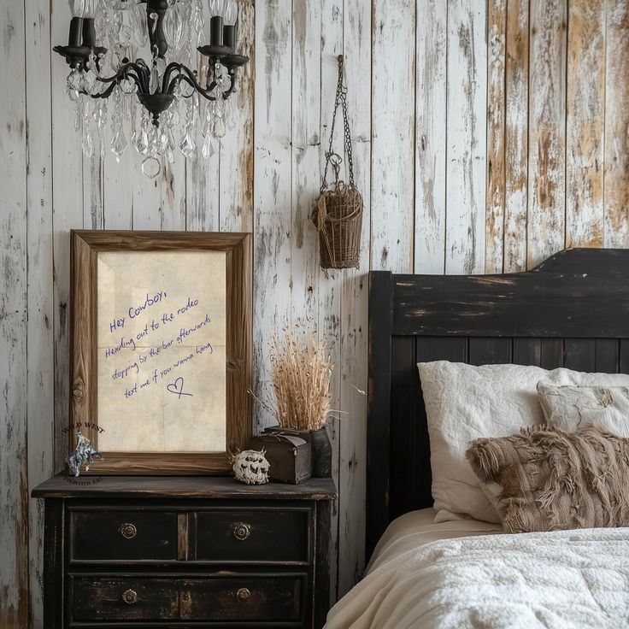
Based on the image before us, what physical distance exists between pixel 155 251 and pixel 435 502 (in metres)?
1.34

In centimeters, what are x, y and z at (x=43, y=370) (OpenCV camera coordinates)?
(-103, 21, 249)

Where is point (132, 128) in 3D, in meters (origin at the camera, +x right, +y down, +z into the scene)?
(-0.68, -0.70, 2.47)

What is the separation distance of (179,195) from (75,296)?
1.77ft

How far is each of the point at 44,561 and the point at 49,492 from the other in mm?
223

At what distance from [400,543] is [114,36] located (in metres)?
1.63

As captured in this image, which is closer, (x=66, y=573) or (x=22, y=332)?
(x=66, y=573)

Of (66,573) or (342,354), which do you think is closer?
(66,573)

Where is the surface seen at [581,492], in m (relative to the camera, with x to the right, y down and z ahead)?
(0.73, 0.49, 1.80)

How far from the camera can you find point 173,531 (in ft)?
6.97

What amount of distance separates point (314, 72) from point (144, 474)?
1.63 metres

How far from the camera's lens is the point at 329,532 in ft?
7.02

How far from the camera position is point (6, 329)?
2.49m

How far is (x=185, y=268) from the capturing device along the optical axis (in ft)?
8.05

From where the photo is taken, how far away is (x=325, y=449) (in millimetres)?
2293

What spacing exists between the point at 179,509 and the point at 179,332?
656mm

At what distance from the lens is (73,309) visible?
7.96ft

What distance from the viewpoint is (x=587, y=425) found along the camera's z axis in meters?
2.02

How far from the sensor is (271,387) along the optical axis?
98.8 inches

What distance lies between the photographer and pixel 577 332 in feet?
8.08
